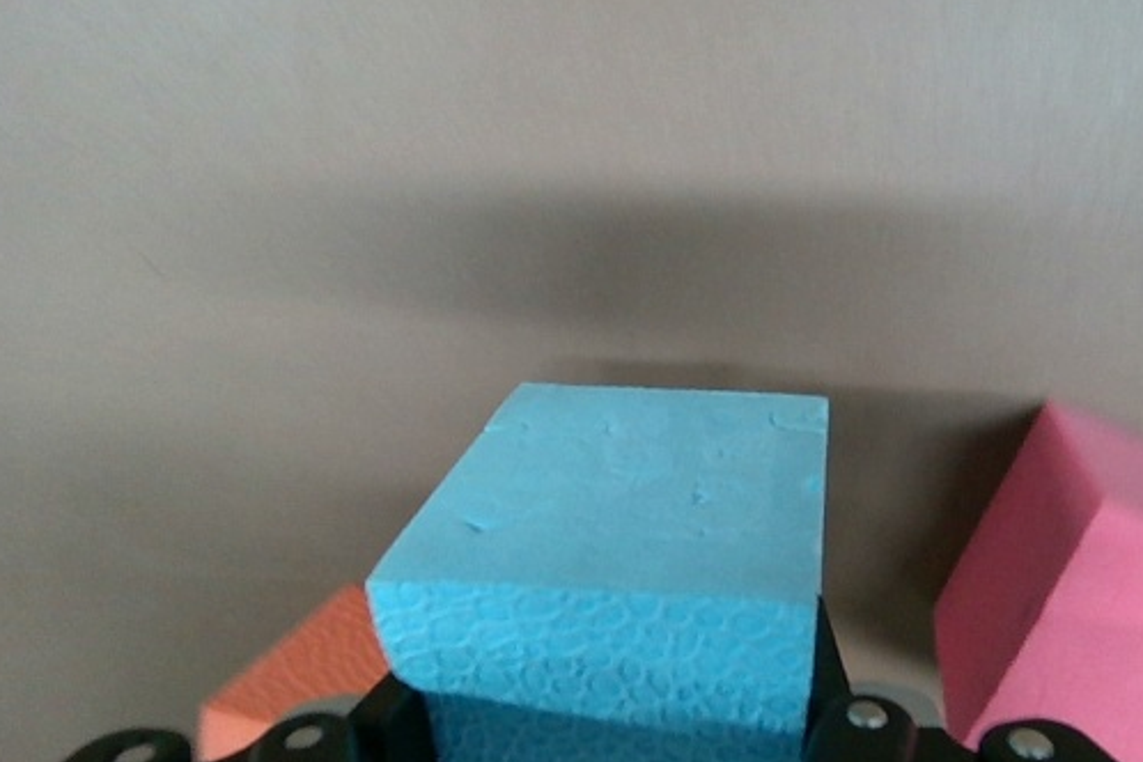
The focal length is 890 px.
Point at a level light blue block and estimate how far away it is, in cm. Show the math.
Position in the image: (611, 561)
Endpoints: (392, 547), (819, 565)
Size in the image = √((819 − 392)² + (565 − 547)²) = 427 px
Actual size ≈ 5.6 cm
Depth = focal length × actual size / size in the image = 890 × 5.6 / 427 = 11.7 cm
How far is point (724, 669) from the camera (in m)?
0.109
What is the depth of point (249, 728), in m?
0.196
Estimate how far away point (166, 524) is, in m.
0.265
